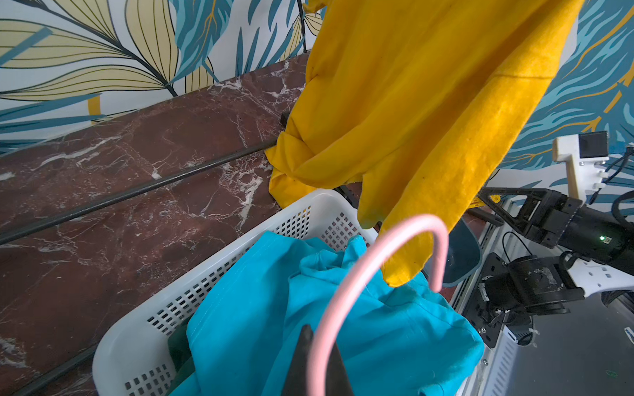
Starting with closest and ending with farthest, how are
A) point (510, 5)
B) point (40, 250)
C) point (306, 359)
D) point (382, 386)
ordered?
point (306, 359)
point (510, 5)
point (382, 386)
point (40, 250)

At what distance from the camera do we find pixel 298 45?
0.74 meters

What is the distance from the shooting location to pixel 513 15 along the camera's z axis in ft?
0.44

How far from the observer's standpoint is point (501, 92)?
14.0cm

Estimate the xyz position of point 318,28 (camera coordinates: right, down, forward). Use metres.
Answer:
(0.003, -0.507, 0.757)

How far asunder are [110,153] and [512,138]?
22.54 inches

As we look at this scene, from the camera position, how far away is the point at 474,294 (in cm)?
48.6

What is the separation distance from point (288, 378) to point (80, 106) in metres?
0.60

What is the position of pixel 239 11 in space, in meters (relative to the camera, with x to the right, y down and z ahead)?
(-0.175, -0.397, 0.535)

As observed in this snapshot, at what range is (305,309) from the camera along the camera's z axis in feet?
0.90

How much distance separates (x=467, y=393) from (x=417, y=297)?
0.28 meters

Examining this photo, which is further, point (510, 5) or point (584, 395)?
point (584, 395)

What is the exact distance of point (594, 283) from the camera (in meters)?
0.38

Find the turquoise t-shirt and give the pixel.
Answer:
(343, 354)

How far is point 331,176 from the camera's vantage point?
34.8cm

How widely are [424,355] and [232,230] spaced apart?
0.33 m

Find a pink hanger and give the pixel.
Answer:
(347,292)

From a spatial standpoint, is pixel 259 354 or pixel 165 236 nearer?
pixel 259 354

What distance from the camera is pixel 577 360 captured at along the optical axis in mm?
484
